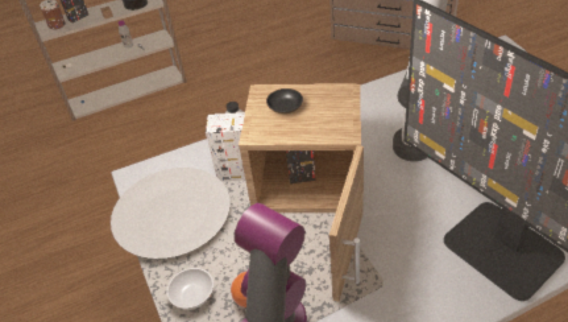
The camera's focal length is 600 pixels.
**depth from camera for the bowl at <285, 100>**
About 1.32 metres

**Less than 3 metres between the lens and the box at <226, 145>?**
Yes

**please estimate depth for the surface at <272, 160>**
About 1.48 metres

